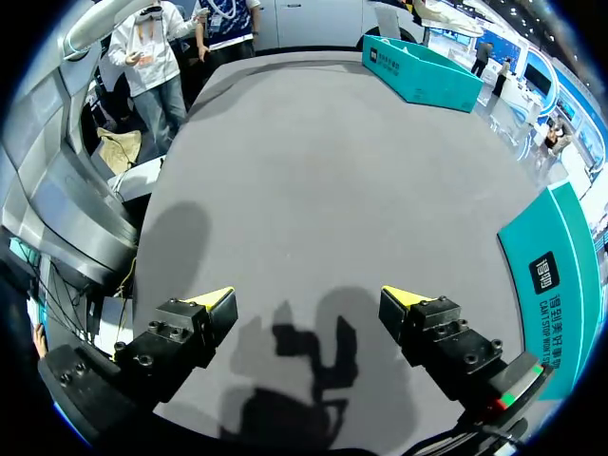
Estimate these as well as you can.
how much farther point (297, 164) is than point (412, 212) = 5.1 centimetres
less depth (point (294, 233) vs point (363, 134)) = point (294, 233)
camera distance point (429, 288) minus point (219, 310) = 12.1 centimetres
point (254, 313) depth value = 20.6 centimetres
